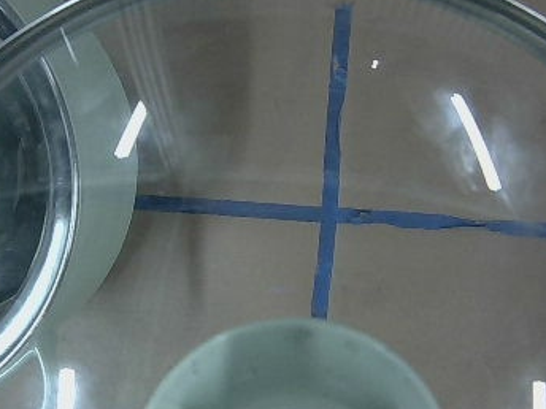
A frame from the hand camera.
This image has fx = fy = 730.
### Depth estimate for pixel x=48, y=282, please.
34.8 centimetres

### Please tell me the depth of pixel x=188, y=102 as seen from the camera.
44.2 centimetres

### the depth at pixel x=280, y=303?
46.7 centimetres

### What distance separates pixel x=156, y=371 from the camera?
47.7 centimetres

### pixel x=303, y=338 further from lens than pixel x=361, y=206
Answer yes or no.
no

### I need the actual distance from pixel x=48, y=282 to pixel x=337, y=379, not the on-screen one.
22.7 centimetres

